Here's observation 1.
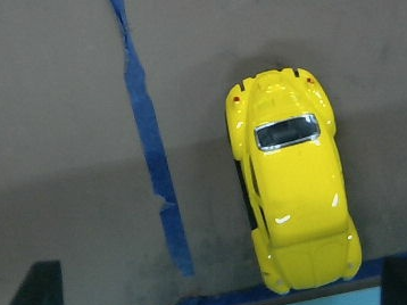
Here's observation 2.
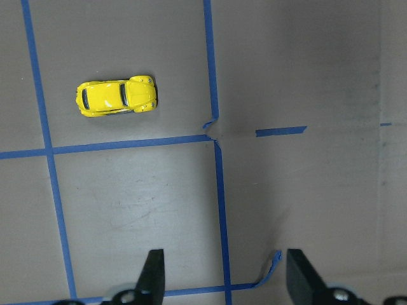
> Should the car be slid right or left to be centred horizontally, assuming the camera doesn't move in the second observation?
right
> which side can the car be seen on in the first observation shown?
right
